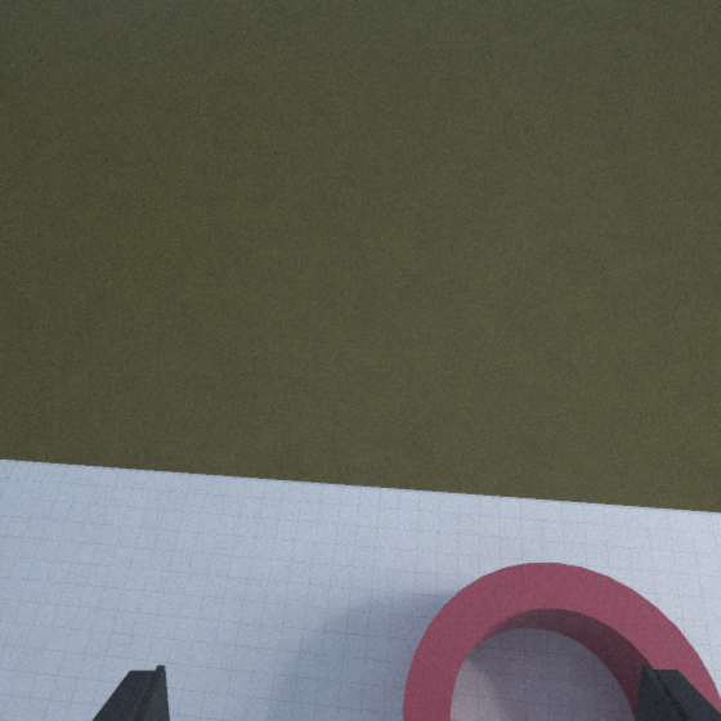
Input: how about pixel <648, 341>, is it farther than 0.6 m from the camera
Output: yep
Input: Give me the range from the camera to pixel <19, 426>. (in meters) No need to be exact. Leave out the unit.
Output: 1.13
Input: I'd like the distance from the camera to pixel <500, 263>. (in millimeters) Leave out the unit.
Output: 1240
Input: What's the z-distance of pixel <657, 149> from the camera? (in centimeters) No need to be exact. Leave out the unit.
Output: 136
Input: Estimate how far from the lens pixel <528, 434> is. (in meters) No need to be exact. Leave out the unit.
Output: 1.06
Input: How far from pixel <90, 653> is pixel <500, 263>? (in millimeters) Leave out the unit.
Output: 1077
